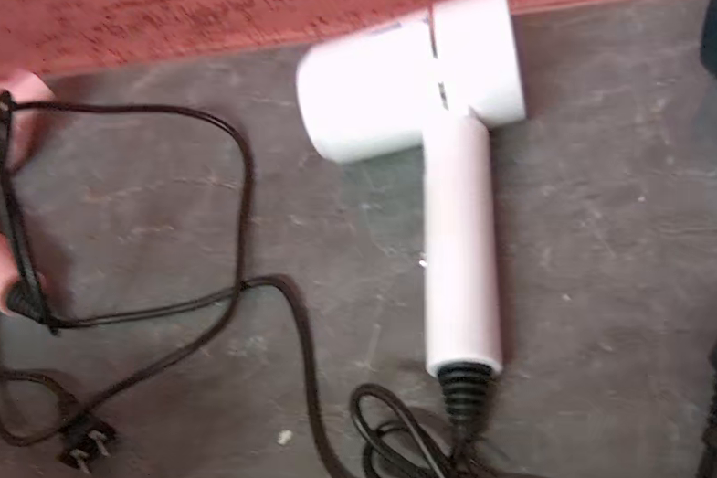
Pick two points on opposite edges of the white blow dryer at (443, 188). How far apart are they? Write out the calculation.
Physical size ≈ 18.0 cm
Edge pixels: (393, 21), (498, 373)
Apparent size = √((498 - 393)² + (373 - 21)²) = 367 px
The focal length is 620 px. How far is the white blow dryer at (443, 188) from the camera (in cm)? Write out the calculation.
Depth = focal length × physical size / apparent size = 620 × 18.0 / 367 = 30.4 cm
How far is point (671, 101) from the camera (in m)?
0.325
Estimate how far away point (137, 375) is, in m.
0.355
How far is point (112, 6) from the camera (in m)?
0.525
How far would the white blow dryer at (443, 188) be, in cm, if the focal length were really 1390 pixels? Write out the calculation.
Depth = focal length × physical size / apparent size = 1390 × 18.0 / 367 = 68.2 cm
